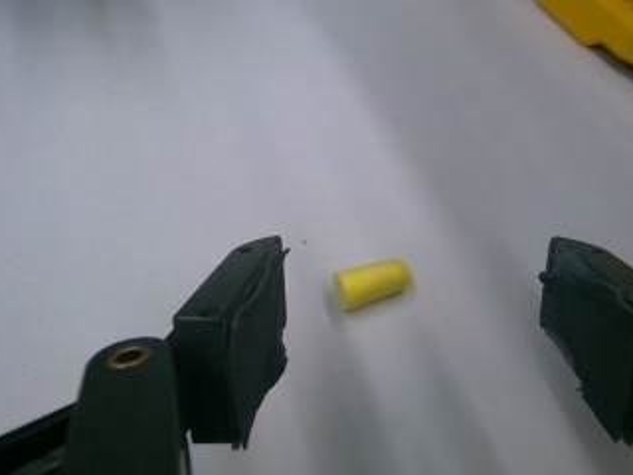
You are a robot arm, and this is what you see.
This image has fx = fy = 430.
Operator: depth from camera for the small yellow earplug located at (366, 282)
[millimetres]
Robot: 133 mm
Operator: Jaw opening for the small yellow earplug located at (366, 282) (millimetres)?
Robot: 11 mm
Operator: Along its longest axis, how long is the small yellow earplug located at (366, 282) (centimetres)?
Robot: 2.5 cm
